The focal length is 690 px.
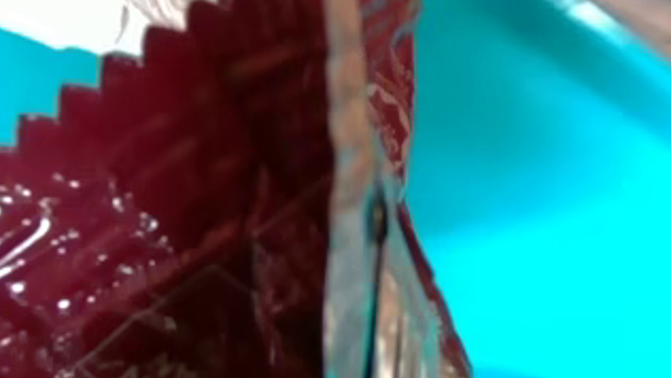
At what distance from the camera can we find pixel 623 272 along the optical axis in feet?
0.61

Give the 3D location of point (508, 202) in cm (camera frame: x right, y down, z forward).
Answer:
(4.6, 0.4, 18.1)

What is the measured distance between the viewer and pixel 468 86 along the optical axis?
169 mm

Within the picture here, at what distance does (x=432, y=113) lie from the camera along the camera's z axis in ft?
0.57

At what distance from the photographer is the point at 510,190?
180 mm

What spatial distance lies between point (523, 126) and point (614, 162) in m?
0.03

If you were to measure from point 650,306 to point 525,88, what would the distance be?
0.08m

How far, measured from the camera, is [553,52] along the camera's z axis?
162 mm

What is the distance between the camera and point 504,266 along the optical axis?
0.19 meters

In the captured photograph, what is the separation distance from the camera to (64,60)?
17.8cm

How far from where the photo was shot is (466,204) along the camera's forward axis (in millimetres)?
183

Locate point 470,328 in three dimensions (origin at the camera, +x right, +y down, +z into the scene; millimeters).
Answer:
(40, 41, 200)

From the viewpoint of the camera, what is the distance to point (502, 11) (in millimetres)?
159

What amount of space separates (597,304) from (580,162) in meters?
0.04

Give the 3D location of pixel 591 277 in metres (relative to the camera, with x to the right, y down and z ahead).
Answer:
(0.071, 0.025, 0.189)
